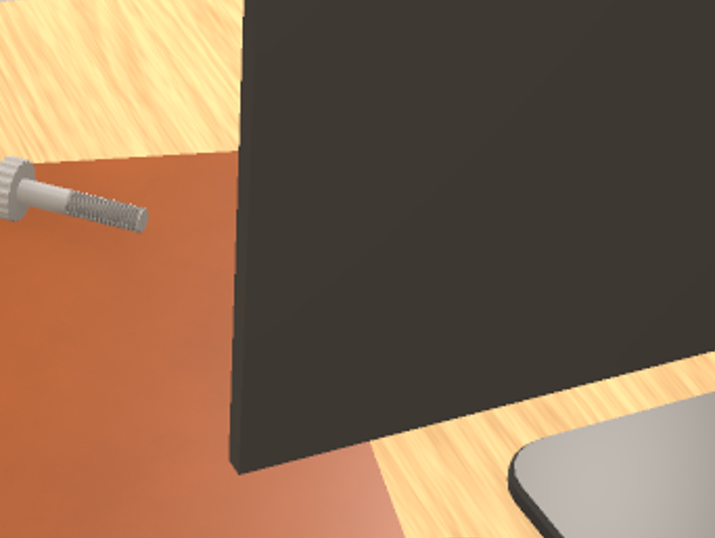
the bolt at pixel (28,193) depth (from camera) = 95.9 cm
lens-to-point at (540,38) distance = 61.7 cm
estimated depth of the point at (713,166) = 67.9 cm
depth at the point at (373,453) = 84.7 cm
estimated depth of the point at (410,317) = 65.4 cm
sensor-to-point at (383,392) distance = 66.6 cm
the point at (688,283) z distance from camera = 70.4 cm
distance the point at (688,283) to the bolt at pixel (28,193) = 36.6 cm
